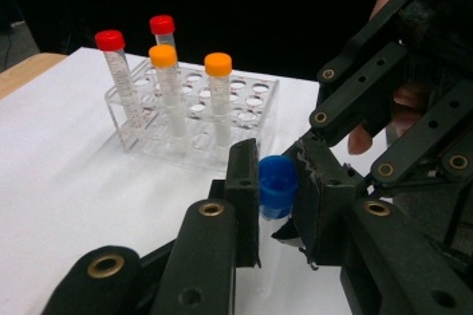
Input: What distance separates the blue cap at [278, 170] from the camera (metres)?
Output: 0.09 m
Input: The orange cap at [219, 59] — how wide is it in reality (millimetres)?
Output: 20 mm
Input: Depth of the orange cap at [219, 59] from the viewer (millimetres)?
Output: 227 mm
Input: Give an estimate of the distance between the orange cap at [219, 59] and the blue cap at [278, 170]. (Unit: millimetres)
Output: 158 mm
